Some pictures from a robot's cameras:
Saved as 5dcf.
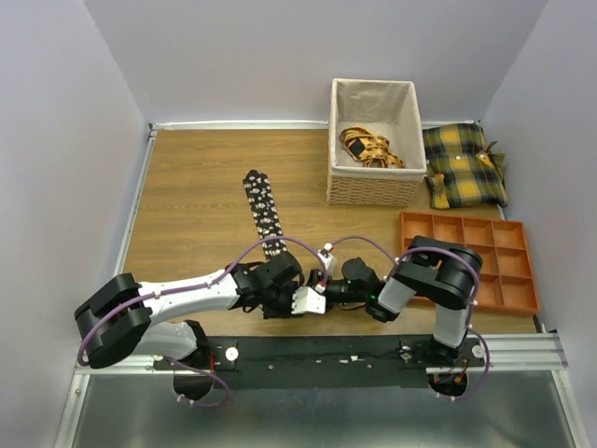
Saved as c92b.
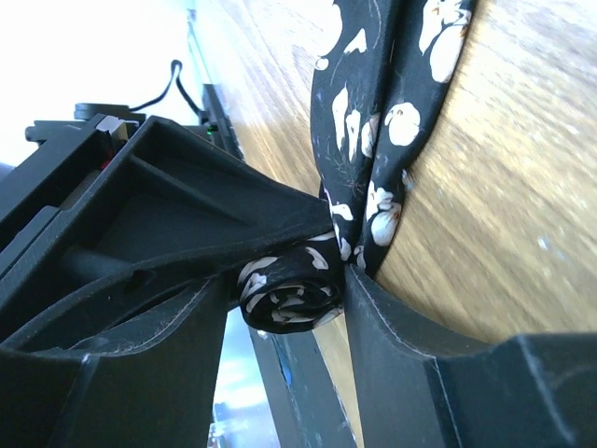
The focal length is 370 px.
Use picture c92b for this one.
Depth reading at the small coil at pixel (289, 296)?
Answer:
The camera is 136 mm from the small coil at pixel (289, 296).
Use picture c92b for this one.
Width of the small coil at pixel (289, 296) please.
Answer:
Approximately 40 mm.
